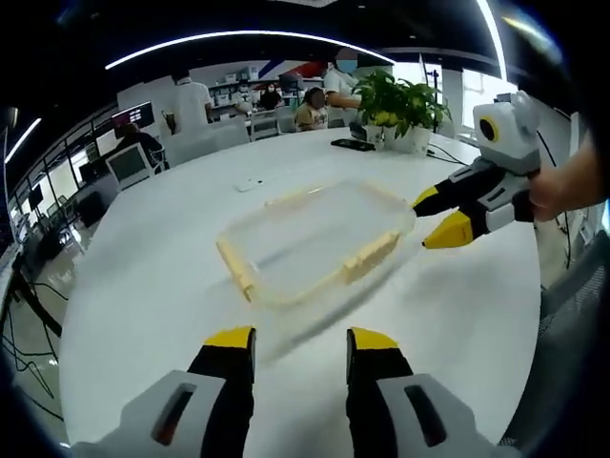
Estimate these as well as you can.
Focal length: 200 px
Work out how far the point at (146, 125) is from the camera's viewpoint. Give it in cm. 196.4 cm
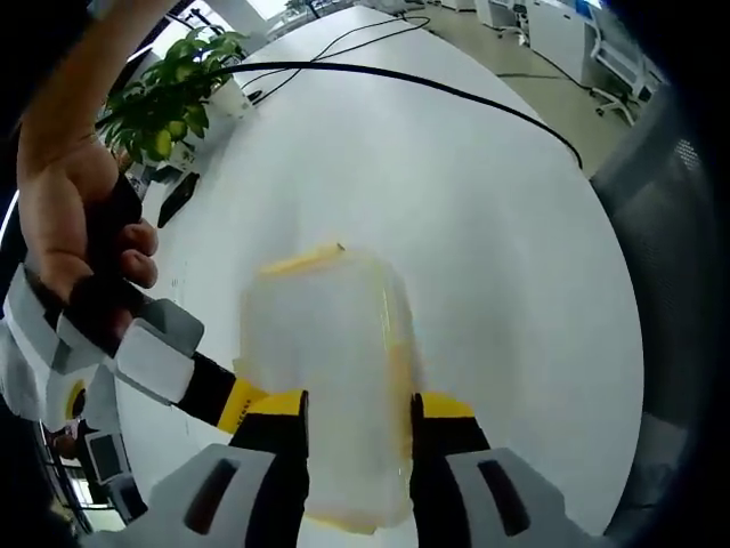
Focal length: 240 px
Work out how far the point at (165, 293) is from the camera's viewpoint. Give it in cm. 34.5 cm
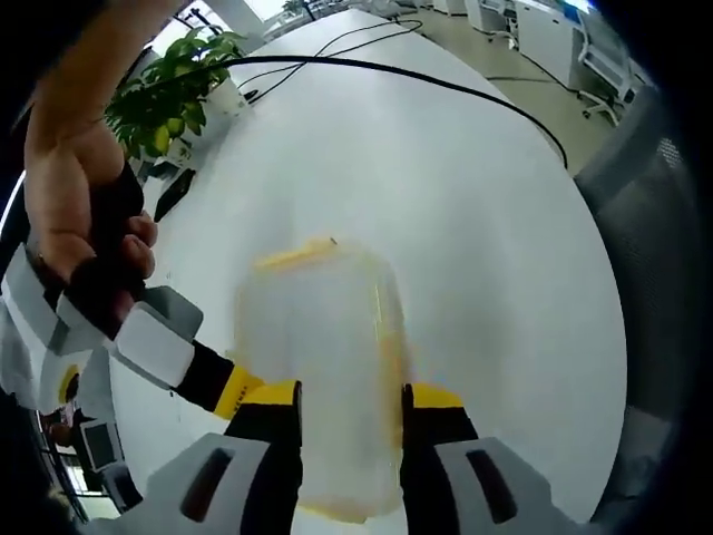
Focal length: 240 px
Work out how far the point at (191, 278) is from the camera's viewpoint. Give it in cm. 30.5 cm
